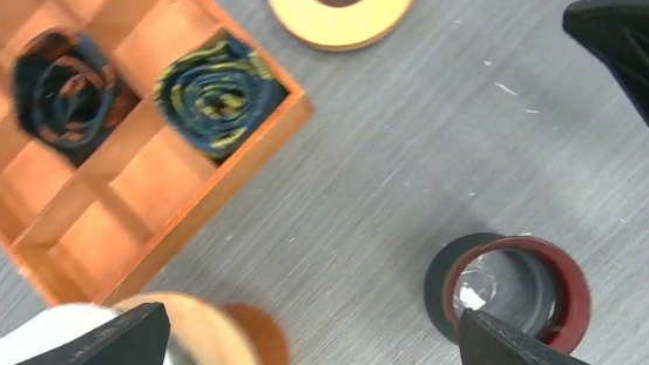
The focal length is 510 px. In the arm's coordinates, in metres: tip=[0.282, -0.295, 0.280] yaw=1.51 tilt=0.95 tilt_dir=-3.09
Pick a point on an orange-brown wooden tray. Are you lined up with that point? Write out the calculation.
Orange-brown wooden tray: at (92, 224)
Where the gripper would land if lowered vertically: (367, 303)
Error right in the picture ≈ -0.241 m
Error up in the picture ≈ 0.069 m
Picture right, in the arm's axes = (cos(yaw), sin(yaw)) = (cos(1.51), sin(1.51)) = (0.061, 0.998)
Picture up, in the arm's axes = (-sin(yaw), cos(yaw)) = (-0.998, 0.061)
Move = error right × picture right + error up × picture up = -0.241 × (0.061, 0.998) + 0.069 × (-0.998, 0.061) = (-0.084, -0.236) m
New position = tip + move = (0.282, -0.295) + (-0.084, -0.236) = (0.198, -0.531) m
Length of the move = √((-0.084)² + (-0.236)²) = 0.251 m
Lined up (within 0.02 m)? 0.251 ≥ 0.02, so no
